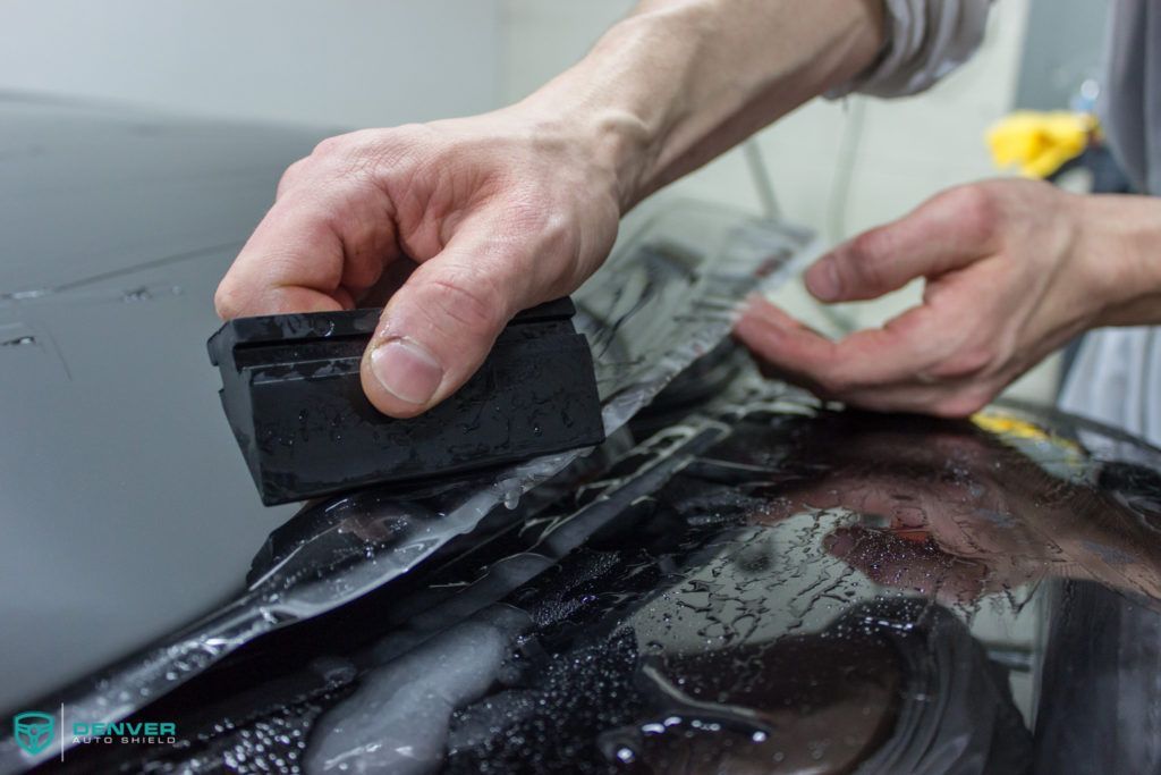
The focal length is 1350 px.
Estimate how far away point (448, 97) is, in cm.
130.7
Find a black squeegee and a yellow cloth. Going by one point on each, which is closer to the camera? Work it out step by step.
Black squeegee: pixel (369, 445), depth ≈ 40.2 cm
Yellow cloth: pixel (1041, 141), depth ≈ 118.7 cm
Comparison: 40.2 < 118.7
Closer to the camera: black squeegee
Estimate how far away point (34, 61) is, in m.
0.95
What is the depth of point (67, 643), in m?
0.34
